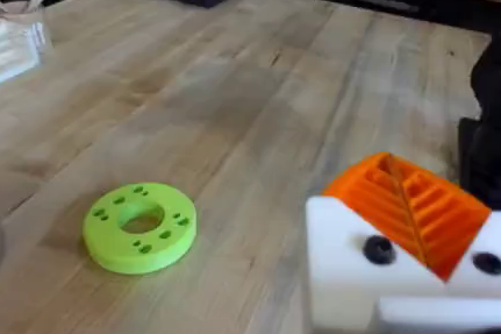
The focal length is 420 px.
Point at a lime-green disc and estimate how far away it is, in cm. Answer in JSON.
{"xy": [133, 253], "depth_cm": 31.8}
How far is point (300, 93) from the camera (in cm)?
58.4
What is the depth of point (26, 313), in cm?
29.3
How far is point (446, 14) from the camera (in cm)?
171.9
